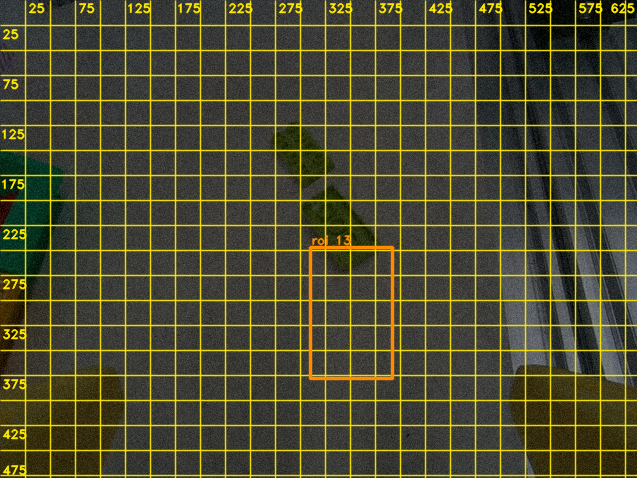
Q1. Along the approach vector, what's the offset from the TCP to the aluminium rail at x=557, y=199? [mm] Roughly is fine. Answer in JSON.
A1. {"value_mm": 171}

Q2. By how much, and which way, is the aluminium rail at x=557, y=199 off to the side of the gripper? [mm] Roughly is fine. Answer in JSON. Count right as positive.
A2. {"right_mm": 160}

